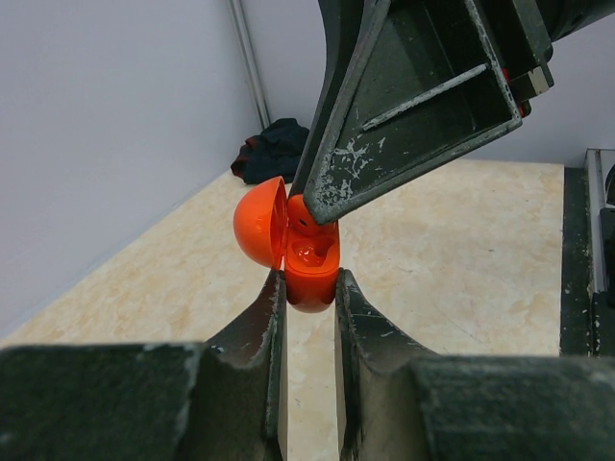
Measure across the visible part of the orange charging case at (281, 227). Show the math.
Real span ~ 4.7 cm
Opposite edges: (249, 191), (335, 286)
Span in pixels = sqrt((335 - 249)**2 + (286 - 191)**2) = 128 px
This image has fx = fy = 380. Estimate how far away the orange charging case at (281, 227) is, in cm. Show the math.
Depth = focal length * real span / span in pixels = 380 * 4.7 / 128 = 14.0 cm
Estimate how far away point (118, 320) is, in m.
0.545
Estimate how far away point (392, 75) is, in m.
0.129
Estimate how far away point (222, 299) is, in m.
0.542
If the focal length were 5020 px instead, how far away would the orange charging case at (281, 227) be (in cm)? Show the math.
Depth = focal length * real span / span in pixels = 5020 * 4.7 / 128 = 184.3 cm
